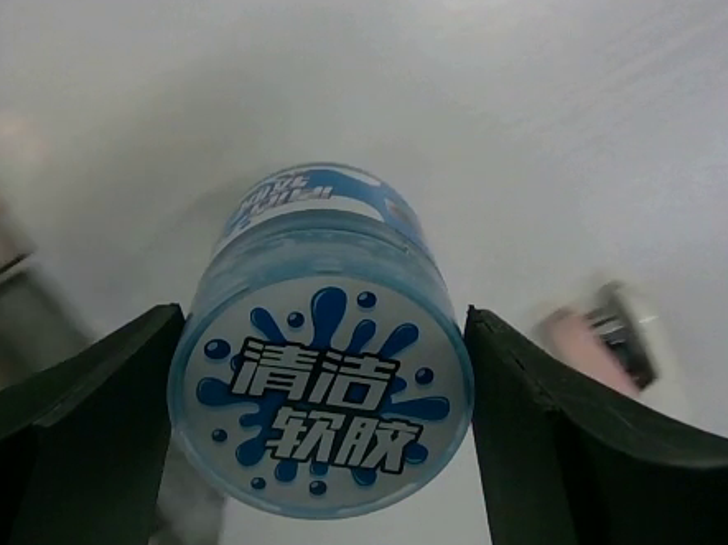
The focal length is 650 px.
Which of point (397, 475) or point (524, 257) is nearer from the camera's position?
point (397, 475)

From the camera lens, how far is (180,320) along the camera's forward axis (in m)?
0.14

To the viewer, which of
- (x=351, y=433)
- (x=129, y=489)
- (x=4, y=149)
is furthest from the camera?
(x=4, y=149)

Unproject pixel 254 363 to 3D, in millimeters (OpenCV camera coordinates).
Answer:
(-22, 18, 128)

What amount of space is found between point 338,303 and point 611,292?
0.687 ft

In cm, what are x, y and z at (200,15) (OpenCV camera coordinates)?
(-6.8, -10.6, 25.9)

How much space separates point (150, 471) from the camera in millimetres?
123

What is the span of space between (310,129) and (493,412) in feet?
0.60

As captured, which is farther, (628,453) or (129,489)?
(129,489)

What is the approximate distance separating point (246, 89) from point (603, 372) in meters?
0.20

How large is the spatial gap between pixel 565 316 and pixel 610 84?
0.337 ft

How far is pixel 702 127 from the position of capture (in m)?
0.27

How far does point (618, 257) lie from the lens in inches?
11.46

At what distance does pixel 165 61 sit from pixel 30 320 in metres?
0.14

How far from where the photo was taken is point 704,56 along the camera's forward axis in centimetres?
26.1

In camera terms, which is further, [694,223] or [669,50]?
[694,223]

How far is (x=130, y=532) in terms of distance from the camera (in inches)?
4.41

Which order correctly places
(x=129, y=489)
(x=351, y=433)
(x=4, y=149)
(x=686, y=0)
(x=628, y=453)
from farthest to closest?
(x=4, y=149) > (x=686, y=0) > (x=351, y=433) > (x=129, y=489) > (x=628, y=453)

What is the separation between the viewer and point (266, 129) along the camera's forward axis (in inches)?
10.81

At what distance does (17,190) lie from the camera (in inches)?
11.28

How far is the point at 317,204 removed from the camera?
0.480ft

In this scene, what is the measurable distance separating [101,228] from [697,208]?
0.874ft

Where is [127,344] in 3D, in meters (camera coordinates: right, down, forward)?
(-0.043, 0.013, 0.115)
